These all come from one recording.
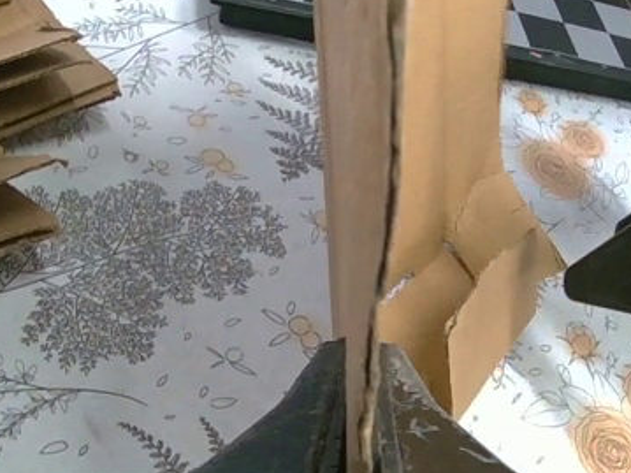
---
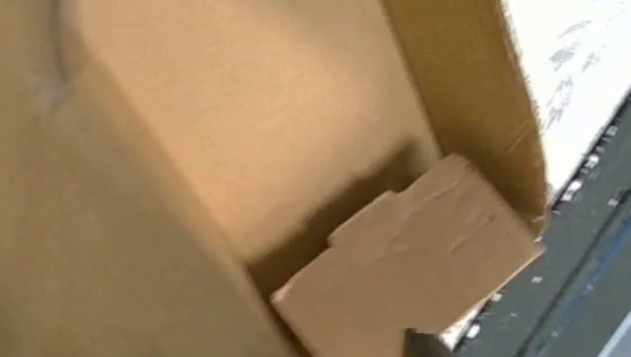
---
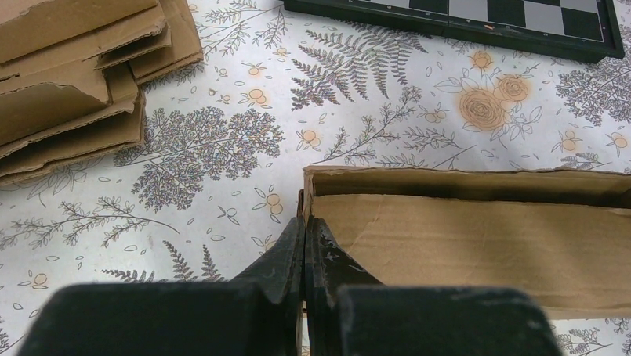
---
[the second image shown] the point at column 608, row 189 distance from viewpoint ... 36.5 centimetres
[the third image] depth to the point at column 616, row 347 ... 22.5 centimetres
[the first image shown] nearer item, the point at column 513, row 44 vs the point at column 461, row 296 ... the point at column 461, row 296
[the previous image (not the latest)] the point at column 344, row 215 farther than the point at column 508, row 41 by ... 5.5 centimetres
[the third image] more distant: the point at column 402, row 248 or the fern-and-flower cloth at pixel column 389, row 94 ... the fern-and-flower cloth at pixel column 389, row 94
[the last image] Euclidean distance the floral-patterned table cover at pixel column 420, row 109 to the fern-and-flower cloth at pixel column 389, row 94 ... 2.9 centimetres
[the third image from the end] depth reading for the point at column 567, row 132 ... 44.9 centimetres
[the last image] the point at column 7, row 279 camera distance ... 22.0 centimetres
